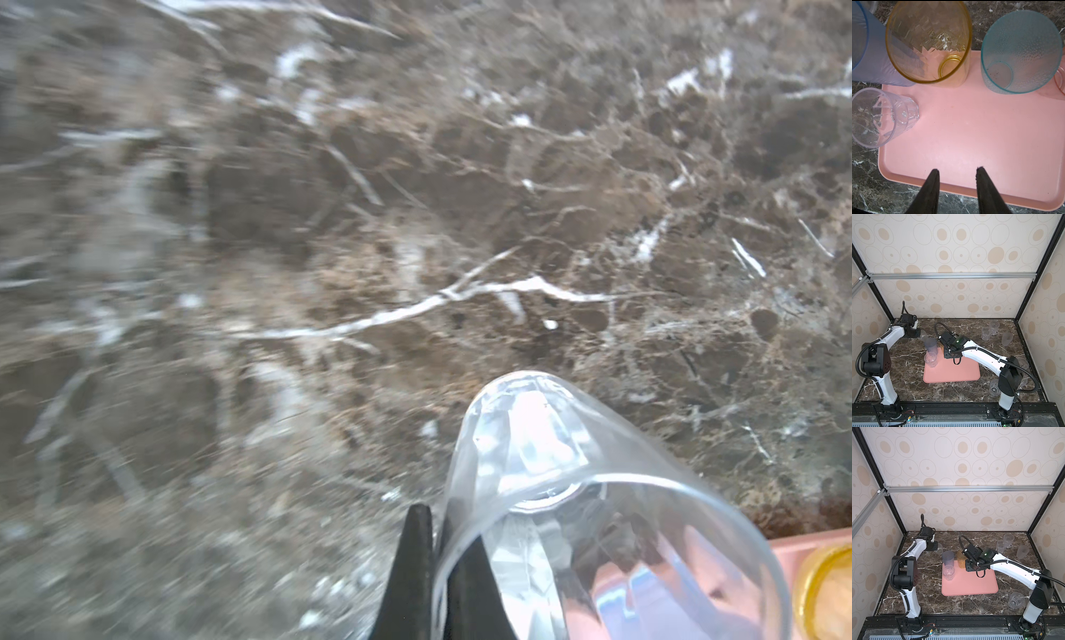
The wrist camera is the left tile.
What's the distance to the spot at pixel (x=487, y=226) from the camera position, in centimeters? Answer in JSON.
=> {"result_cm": 19.4}
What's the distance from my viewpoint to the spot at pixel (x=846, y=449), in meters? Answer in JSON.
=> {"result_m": 0.189}
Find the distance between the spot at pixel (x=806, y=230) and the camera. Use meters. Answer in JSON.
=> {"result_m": 0.195}
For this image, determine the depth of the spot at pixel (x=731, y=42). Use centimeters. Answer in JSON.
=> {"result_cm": 20.1}
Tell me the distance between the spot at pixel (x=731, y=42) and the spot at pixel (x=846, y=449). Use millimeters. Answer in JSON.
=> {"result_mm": 225}
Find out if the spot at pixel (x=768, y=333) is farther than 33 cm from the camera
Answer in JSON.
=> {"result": false}
